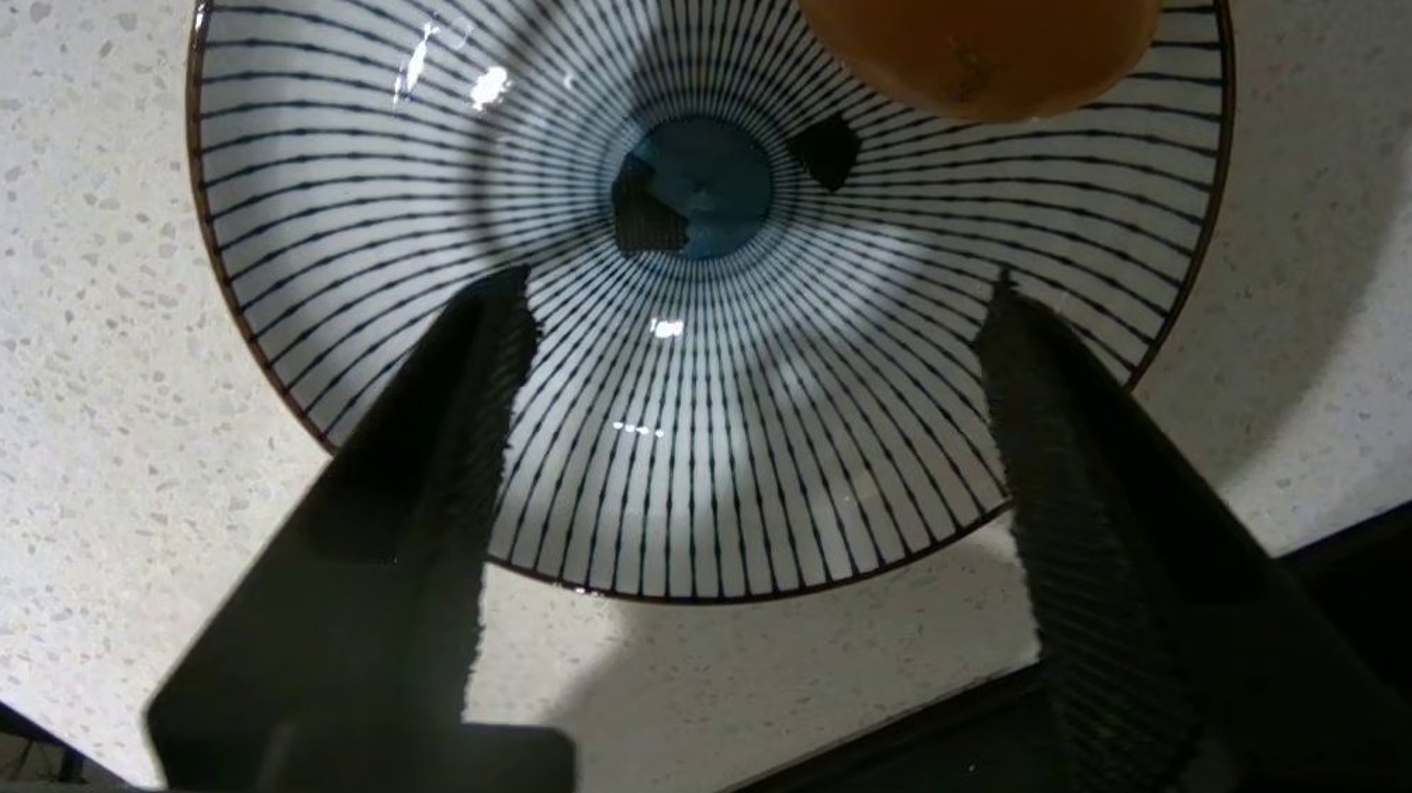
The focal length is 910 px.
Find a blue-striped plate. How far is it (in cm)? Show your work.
Location: (398, 169)
Endpoints: (203, 224), (1214, 224)
Span in the image = 1214 − 203 = 1011 px
Actual span ≈ 19.1 cm
Distance = focal length × actual span / span in the image = 910 × 19.1 / 1011 = 17.2 cm
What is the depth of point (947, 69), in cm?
14.6
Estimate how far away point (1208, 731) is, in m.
0.068
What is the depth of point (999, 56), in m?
0.142
